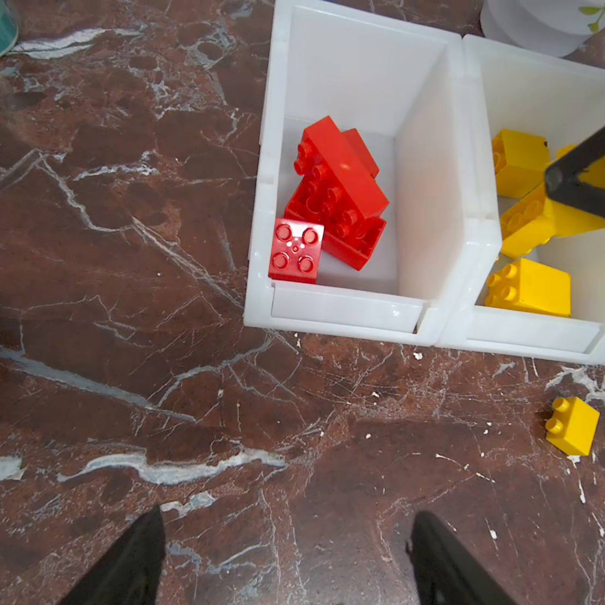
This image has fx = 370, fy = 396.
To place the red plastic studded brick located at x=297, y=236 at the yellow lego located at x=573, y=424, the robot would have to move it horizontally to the right in the image.
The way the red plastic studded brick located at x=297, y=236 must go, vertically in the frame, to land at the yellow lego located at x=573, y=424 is down.
